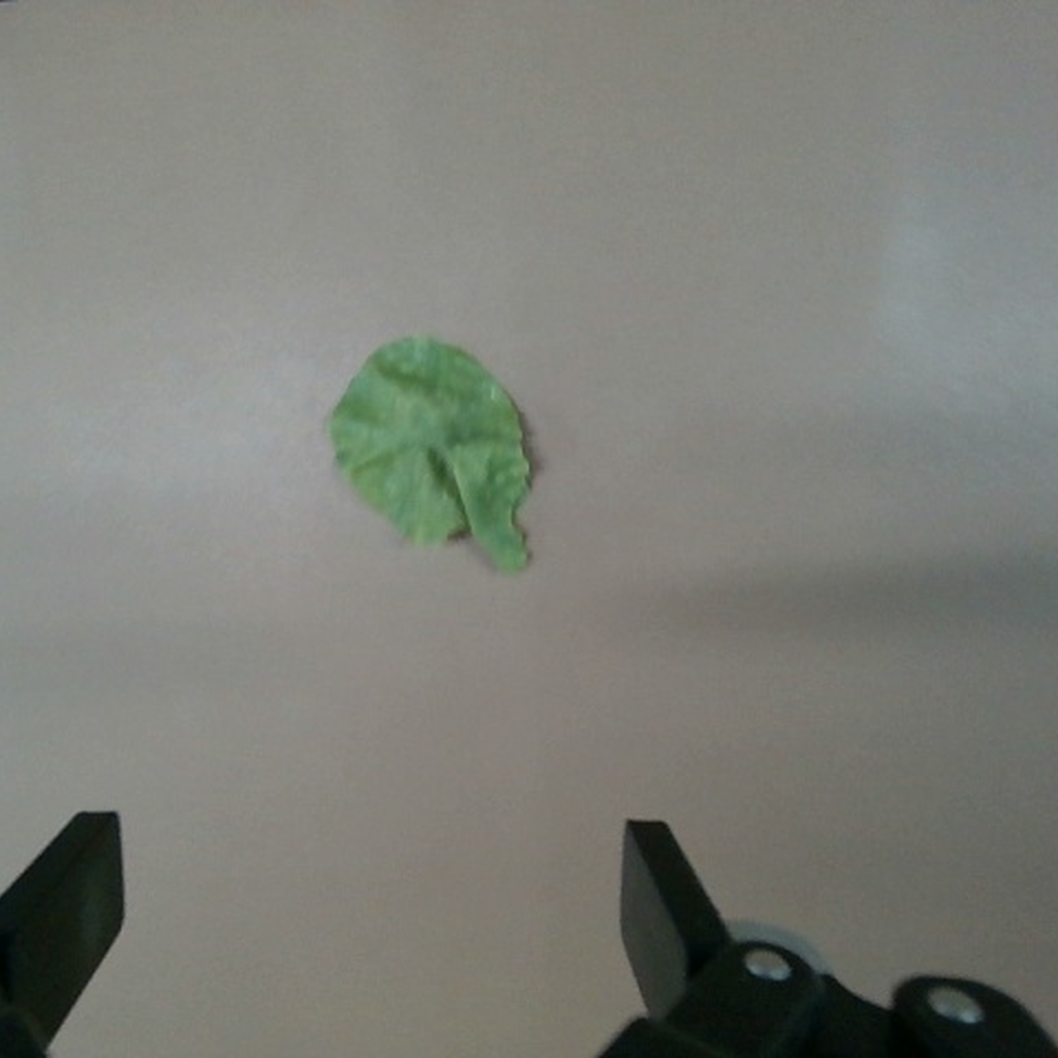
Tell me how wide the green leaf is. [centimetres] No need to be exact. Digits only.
12
